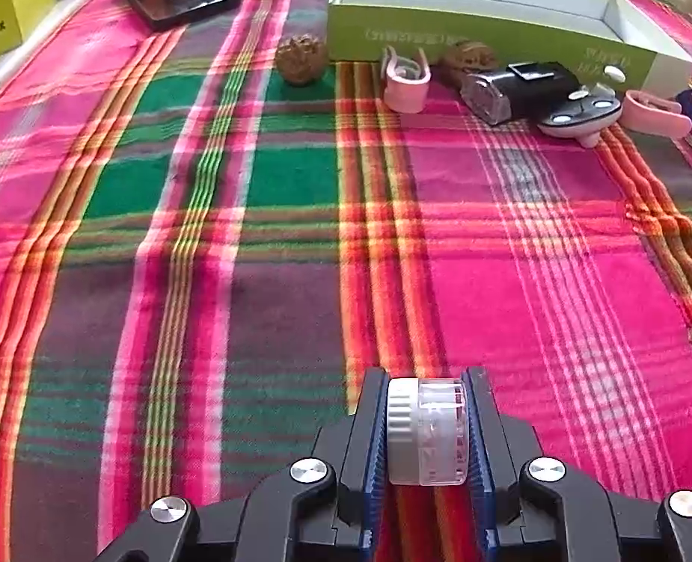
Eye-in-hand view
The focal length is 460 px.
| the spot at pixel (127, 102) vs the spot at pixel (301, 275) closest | the spot at pixel (301, 275) |
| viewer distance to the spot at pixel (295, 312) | 0.147 meters |
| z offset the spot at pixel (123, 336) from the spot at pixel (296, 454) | 0.022 meters |
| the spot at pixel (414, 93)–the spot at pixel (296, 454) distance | 0.167 meters |
